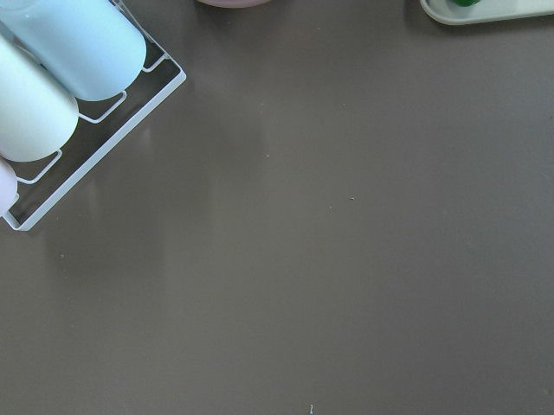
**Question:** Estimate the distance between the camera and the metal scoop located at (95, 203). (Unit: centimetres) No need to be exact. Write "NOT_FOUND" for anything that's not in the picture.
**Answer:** NOT_FOUND

